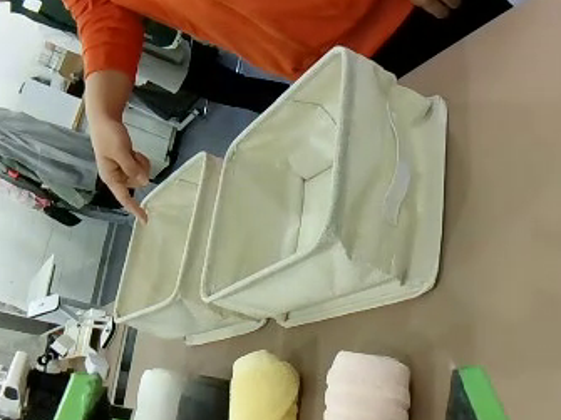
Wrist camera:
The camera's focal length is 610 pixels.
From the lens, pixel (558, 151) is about 46.4 cm away.
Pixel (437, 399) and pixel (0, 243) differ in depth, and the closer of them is pixel (437, 399).
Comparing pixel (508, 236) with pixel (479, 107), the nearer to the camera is pixel (508, 236).
